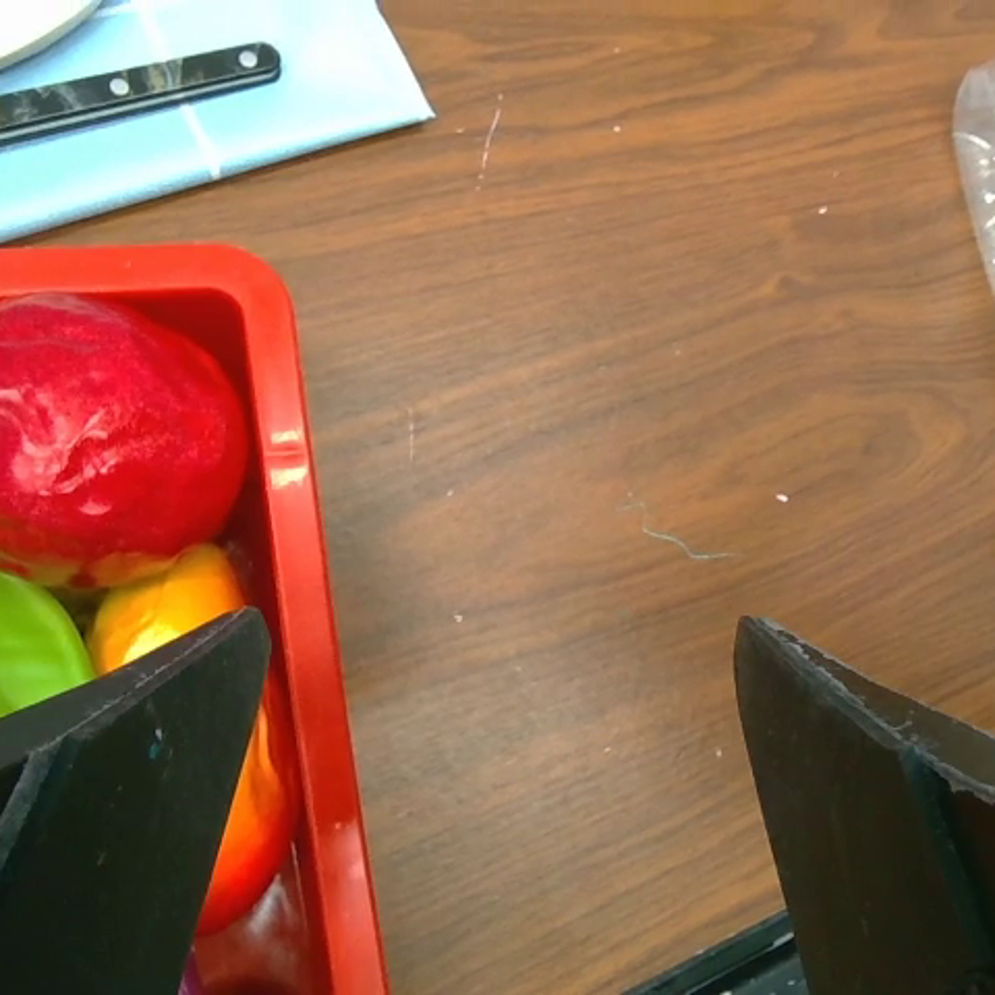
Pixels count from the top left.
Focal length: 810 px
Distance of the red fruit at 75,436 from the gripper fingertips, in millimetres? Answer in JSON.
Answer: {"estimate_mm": 108}
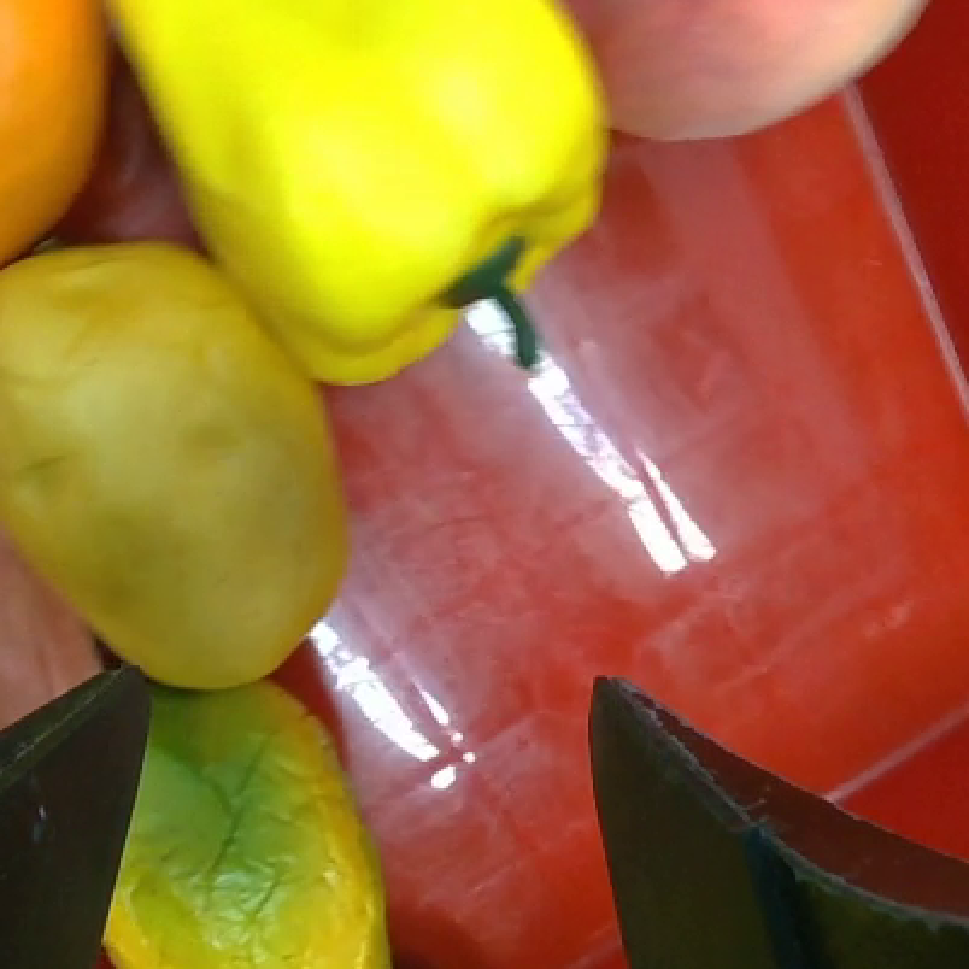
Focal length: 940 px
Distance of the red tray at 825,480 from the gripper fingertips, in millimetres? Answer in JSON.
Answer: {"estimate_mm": 163}
